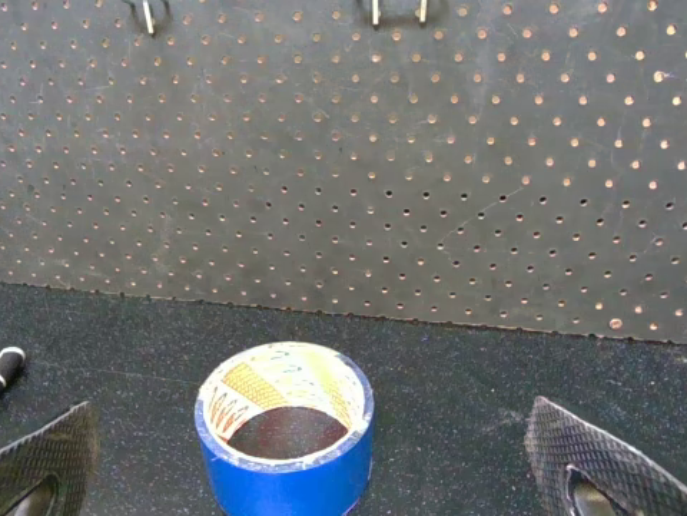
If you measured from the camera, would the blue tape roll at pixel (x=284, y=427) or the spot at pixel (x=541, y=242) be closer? The blue tape roll at pixel (x=284, y=427) sits closer.
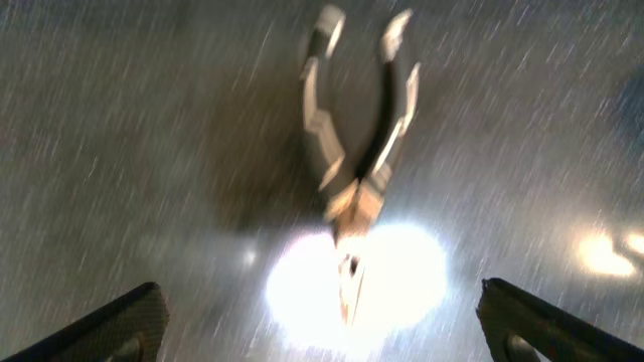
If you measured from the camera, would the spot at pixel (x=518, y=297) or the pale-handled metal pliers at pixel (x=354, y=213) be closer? The spot at pixel (x=518, y=297) sits closer.
